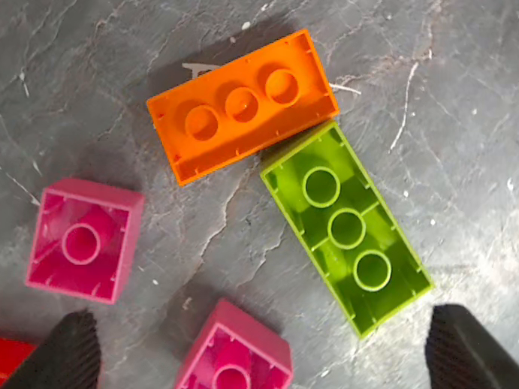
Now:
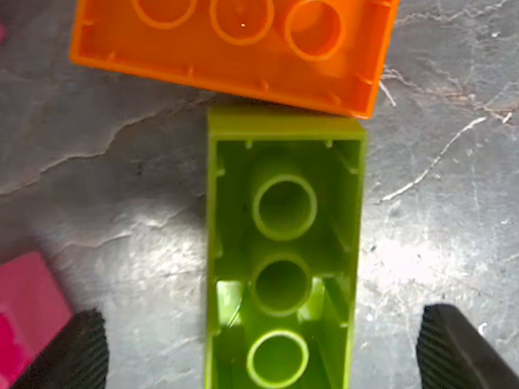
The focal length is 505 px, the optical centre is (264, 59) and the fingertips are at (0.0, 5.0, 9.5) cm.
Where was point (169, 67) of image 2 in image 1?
[226, 157]
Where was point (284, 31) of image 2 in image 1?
[269, 100]
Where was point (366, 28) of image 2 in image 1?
[310, 67]
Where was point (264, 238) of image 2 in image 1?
[321, 209]
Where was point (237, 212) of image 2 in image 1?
[299, 205]
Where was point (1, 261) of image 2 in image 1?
[209, 313]
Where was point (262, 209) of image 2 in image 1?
[310, 195]
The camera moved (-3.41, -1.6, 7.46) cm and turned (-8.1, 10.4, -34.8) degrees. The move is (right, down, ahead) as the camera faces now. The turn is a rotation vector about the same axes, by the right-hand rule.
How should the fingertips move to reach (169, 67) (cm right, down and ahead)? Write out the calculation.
Match in image 1: (226, 157)
Lens distortion: small, but non-square pixels can throw off triangulation
Depth ≈ 10.5 cm
Right of the camera = (x − centre x) × depth ÷ focal length = (169 − 264) × 10.5 ÷ 505 = -2.0 cm
Down from the camera = (y − centre y) × depth ÷ focal length = (67 − 59) × 10.5 ÷ 505 = 0.2 cm
Offset = (right, down, depth) − fingertips = (-2.0, 0.2, 10.5) − (0.0, 5.0, 9.5) = (-2.0, -4.8, 1.0) cm
Would closing now pinch that exact spot? no
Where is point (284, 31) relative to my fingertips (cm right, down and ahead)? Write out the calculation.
Match in image 1: (269, 100)
Lens distortion: small
With the camera's turn undone = (269, 100) rotated by (8.1, -10.4, 34.8) degrees = (178, 1)
Disparity in x = 178 − 284 = -106 px
Pixels from centre = 178 − 264 = -86 px
Depth = (focal length × move right − pixels from centre × move ahead) ÷ disparity = (505 × (-3.41) − (-86) × 7.46) ÷ (-106) = (-1722.05 − (-641.56)) ÷ (-106) = -1080.49 ÷ (-106) = 10.2 cm
Right of the camera = (x − centre x) × depth ÷ focal length = (284 − 264) × 10.2 ÷ 505 = 0.4 cm
Down from the camera = (y − centre y) × depth ÷ focal length = (31 − 59) × 10.2 ÷ 505 = -0.6 cm
Offset = (right, down, depth) − fingertips = (0.4, -0.6, 10.2) − (0.0, 5.0, 9.5) = (0.4, -5.6, 0.7) cm
Would closing now pinch that exact spot? no
